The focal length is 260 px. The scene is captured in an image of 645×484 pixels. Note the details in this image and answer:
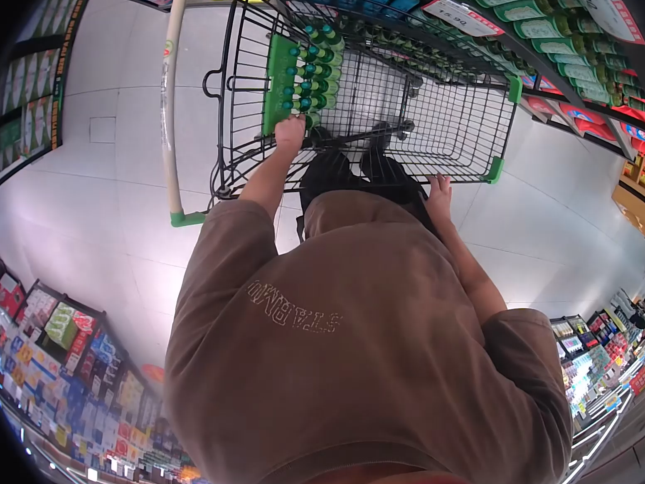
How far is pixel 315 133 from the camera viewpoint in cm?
77.5

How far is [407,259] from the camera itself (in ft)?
1.232

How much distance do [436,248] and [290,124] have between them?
42.5cm

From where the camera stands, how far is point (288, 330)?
0.228m

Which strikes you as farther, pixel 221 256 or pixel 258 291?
pixel 221 256

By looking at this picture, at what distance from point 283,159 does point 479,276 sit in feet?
1.458

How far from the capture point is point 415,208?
0.551 m

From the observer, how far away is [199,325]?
201 mm

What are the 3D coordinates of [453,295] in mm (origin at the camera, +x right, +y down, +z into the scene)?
(195, 82, 343)

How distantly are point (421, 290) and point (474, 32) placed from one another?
0.505 m

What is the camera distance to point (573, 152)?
109.9 cm

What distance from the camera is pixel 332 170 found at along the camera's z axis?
3.808ft

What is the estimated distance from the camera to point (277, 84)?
1.782ft

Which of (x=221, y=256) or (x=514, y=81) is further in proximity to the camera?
(x=514, y=81)

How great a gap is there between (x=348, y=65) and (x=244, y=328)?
2.777 feet

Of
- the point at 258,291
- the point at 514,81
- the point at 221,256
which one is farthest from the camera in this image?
the point at 514,81

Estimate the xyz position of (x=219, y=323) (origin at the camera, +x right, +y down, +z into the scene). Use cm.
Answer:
(-9.2, 7.1, 20.5)

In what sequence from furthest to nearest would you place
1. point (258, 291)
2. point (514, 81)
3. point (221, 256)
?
point (514, 81), point (221, 256), point (258, 291)

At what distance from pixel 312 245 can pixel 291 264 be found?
48mm

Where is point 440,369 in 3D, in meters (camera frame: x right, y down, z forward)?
(0.113, 0.129, 0.213)

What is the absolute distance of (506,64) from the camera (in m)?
0.430

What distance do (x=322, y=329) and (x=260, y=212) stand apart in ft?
0.643
